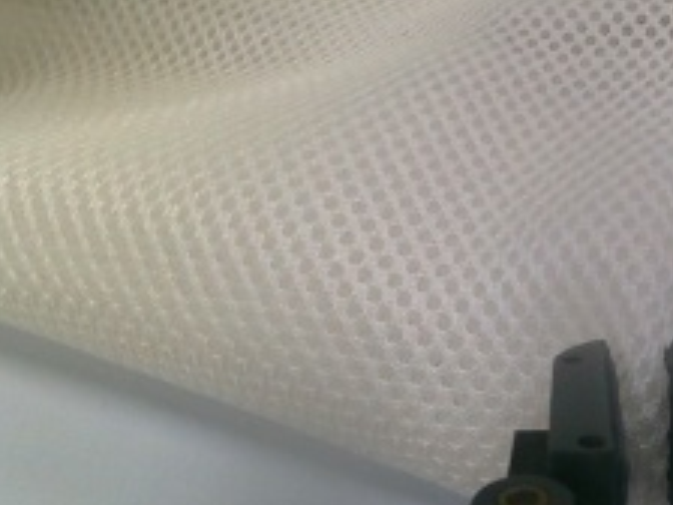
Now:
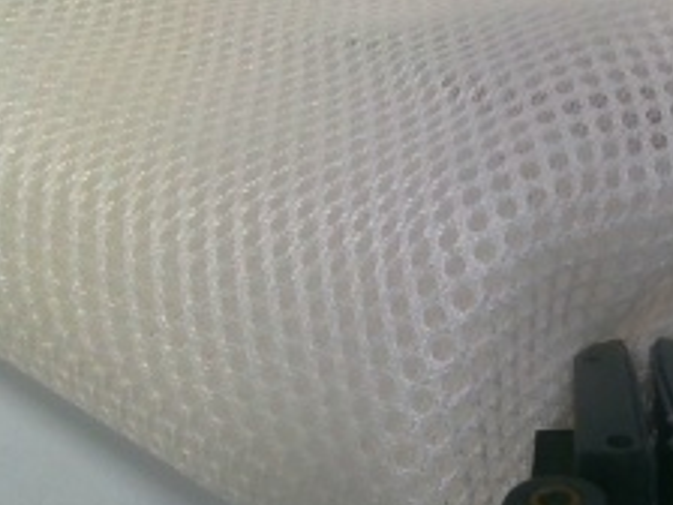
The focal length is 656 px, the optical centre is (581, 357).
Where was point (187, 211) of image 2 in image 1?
moved
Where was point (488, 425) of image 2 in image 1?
out of view
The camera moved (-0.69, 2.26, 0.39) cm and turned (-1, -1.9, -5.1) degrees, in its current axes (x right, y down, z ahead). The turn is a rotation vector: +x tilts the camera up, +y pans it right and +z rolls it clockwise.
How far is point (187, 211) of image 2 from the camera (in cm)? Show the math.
In image 1: it moved, so can't triangulate
Depth ≈ 12.4 cm
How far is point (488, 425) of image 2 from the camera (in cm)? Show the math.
In image 1: out of view, so can't triangulate
Depth ≈ 10.1 cm
